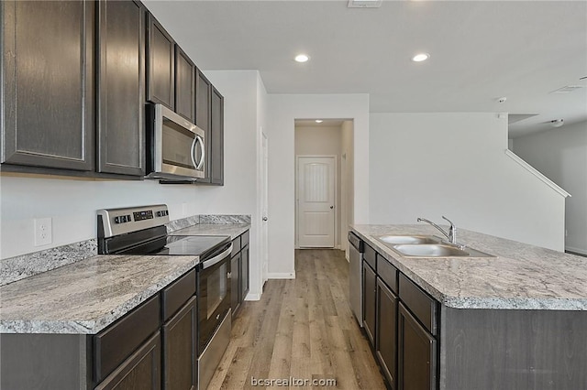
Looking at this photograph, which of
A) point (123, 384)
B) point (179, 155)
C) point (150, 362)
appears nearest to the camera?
point (123, 384)

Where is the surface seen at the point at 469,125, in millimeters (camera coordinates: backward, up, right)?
(-5934, 1271, 3224)

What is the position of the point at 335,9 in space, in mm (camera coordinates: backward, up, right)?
(-2459, 1413, 317)

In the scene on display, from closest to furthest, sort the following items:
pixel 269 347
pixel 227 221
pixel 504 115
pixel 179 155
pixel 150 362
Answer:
pixel 150 362, pixel 179 155, pixel 269 347, pixel 227 221, pixel 504 115

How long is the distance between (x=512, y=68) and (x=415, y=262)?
11.0 ft

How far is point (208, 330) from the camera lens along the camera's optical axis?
2.09 metres

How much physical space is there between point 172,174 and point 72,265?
0.74 metres

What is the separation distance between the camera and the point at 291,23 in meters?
2.66

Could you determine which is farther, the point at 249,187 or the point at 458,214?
the point at 458,214

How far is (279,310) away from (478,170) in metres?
4.64

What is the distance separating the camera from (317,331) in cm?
292

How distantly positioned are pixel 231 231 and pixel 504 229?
528cm

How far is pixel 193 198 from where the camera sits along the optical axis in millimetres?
3576

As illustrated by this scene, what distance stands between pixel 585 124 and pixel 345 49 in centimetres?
634

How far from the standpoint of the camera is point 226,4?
2.40 metres

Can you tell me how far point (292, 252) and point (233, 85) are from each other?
241cm

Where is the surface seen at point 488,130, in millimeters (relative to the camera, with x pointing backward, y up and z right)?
(-5902, 1181, 3559)

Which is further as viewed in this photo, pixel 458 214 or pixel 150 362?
pixel 458 214

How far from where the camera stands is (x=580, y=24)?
108 inches

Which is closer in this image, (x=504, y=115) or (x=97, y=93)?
(x=97, y=93)

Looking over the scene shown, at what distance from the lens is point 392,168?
237 inches

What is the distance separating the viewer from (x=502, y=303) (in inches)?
43.9

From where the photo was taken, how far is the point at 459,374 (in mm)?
1227
